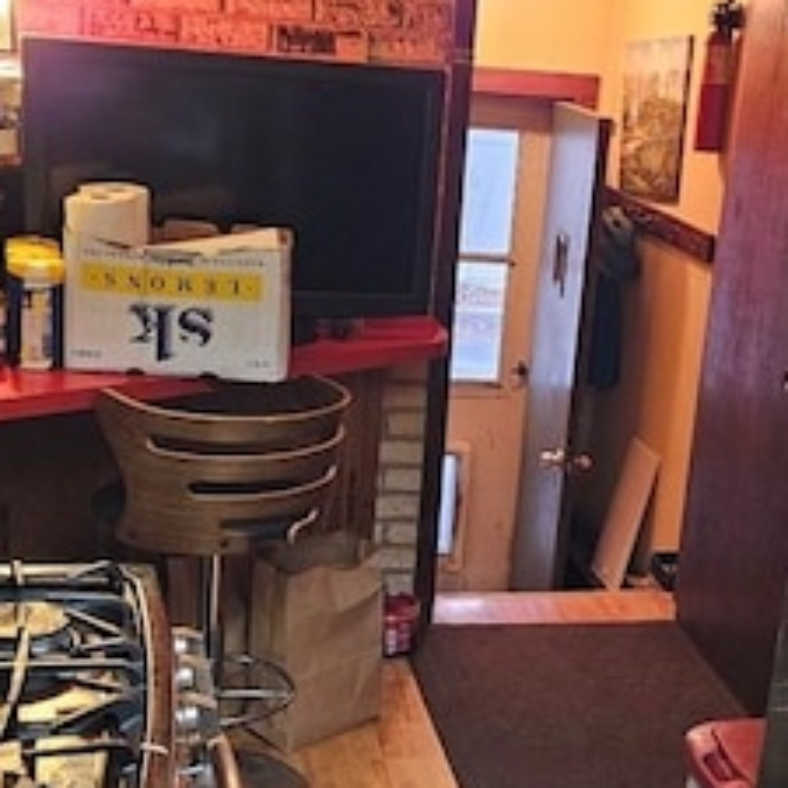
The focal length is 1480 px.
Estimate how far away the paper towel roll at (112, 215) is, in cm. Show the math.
Opposite edges: (63, 215), (150, 215)
Physical size ≈ 17.7 cm
Size in the image = 150 - 63 = 87 px
Depth = focal length · physical size / size in the image = 1480 · 17.7 / 87 = 301.1 cm
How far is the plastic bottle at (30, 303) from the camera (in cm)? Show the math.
Opposite edges: (33, 236), (33, 370)
Physical size ≈ 27.4 cm
Size in the image = 370 - 236 = 134 px
Depth = focal length · physical size / size in the image = 1480 · 27.4 / 134 = 302.6 cm
